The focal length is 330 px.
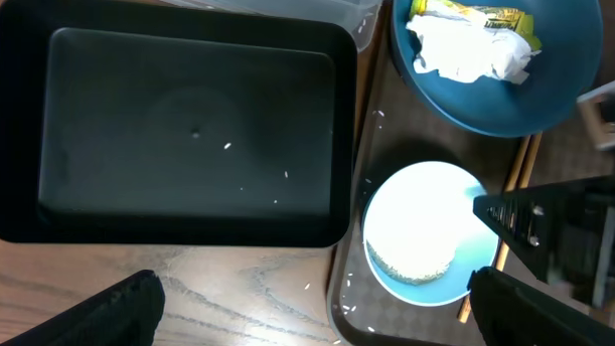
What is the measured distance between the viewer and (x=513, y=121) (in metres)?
0.305

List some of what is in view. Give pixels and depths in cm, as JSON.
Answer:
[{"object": "crumpled white tissue", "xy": [462, 45], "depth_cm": 28.9}, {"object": "shallow black rectangular tray", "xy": [191, 121], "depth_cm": 29.5}, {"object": "small green-and-yellow snack wrapper", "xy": [472, 10], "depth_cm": 30.4}]

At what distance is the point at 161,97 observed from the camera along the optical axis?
0.958ft

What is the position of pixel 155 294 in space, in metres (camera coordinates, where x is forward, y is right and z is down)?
(0.094, -0.044, 0.035)

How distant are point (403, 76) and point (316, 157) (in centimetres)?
11.1

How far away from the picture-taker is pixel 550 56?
12.58 inches

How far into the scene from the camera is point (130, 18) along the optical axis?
279mm

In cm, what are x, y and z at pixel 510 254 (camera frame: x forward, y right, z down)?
(32.6, 20.6, 8.3)

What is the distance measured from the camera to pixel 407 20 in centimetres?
29.9

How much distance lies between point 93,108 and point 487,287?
1.050ft

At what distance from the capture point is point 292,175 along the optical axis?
30.4 cm

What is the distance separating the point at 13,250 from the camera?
27.7 cm

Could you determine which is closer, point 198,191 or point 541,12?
point 198,191

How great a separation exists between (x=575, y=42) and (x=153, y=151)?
16.03 inches

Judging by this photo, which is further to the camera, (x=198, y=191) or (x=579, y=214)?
(x=198, y=191)

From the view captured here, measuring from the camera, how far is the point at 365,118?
1.023ft

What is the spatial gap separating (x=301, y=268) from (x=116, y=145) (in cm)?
19.8
